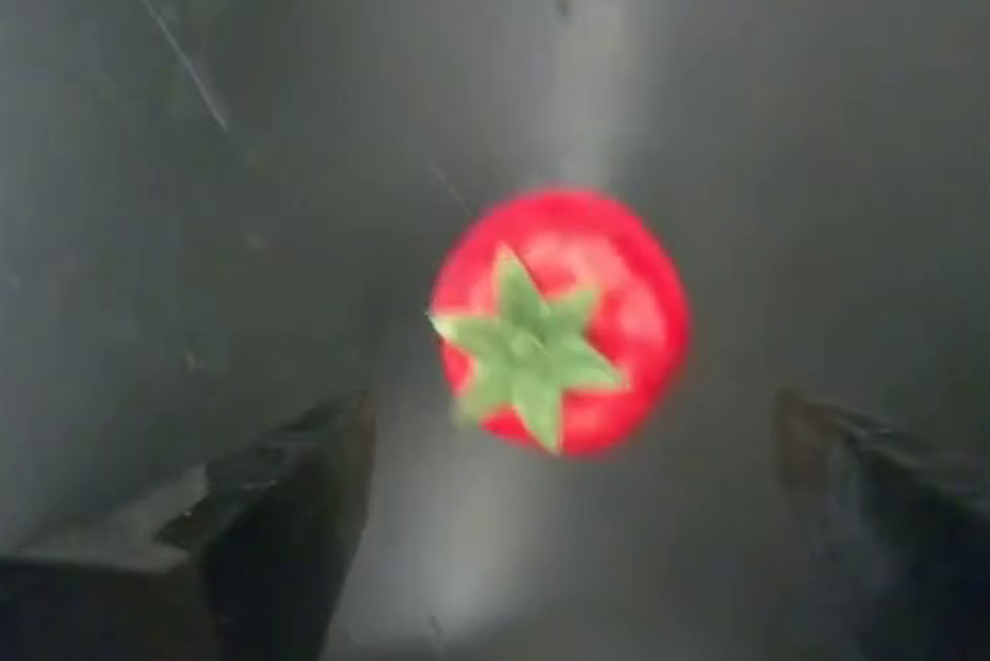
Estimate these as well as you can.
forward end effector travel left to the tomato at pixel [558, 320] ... 4.6 cm
